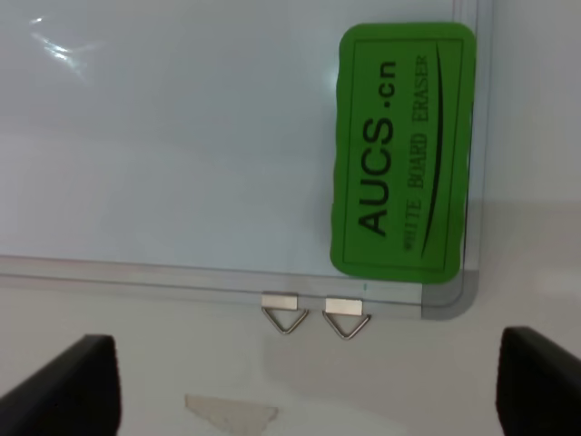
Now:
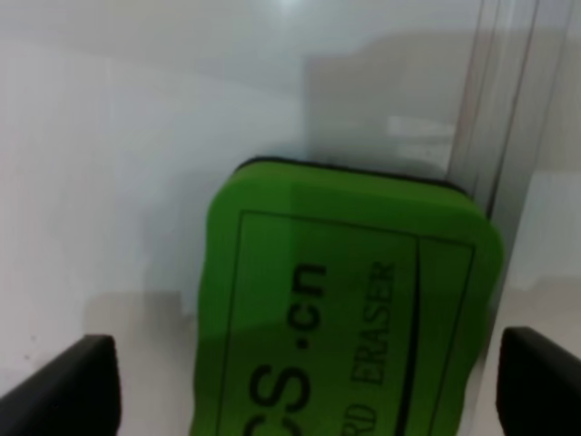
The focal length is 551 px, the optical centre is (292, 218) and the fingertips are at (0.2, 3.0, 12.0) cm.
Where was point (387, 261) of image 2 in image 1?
[423, 54]
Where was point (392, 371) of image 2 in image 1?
[432, 112]
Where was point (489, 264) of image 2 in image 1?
[471, 47]
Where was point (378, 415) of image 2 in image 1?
[427, 138]
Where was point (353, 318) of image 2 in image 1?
[410, 86]
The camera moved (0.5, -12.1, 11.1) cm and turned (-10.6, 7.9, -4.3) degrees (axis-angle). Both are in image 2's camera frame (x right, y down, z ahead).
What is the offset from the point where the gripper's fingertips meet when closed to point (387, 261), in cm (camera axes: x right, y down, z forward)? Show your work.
In image 1: (423, 54)
Lens distortion: small
Without the rotation = (423, 54) rotated by (10.6, -7.9, 4.3) degrees = (368, -51)
Disparity in y = -51 − 261 = -312 px
Pixels from centre = -51 − 218 = -269 px
Depth = (focal length × move down − pixels from centre × move ahead) / disparity = (551 × (-12.1) − (-269) × 11.1) / (-312) = (-6667.1 − (-2985.9)) / (-312) = -3681.2 / (-312) = 11.8 cm
Right of the camera = (x − centre x) × depth / focal length = (387 − 292) × 11.8 / 551 = 2.0 cm
Down from the camera = (y − centre y) × depth / focal length = (261 − 218) × 11.8 / 551 = 0.9 cm
Offset = (right, down, depth) − fingertips = (2.0, 0.9, 11.8) − (0.2, 3.0, 12.0) = (1.8, -2.1, -0.2) cm
Between the fingers? no
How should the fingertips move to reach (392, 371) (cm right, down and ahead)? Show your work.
In image 1: (432, 112)
Lens distortion: small
Without the rotation = (432, 112) rotated by (10.6, -7.9, 4.3) degrees = (370, 14)
Disparity in y = 14 − 371 = -357 px
Pixels from centre = 14 − 218 = -204 px
Depth = (focal length × move down − pixels from centre × move ahead) / disparity = (551 × (-12.1) − (-204) × 11.1) / (-357) = (-6667.1 − (-2264.4)) / (-357) = -4402.7 / (-357) = 12.3 cm
Right of the camera = (x − centre x) × depth / focal length = (392 − 292) × 12.3 / 551 = 2.2 cm
Down from the camera = (y − centre y) × depth / focal length = (371 − 218) × 12.3 / 551 = 3.4 cm
Offset = (right, down, depth) − fingertips = (2.2, 3.4, 12.3) − (0.2, 3.0, 12.0) = (2.0, 0.4, 0.3) cm
Between the fingers? yes
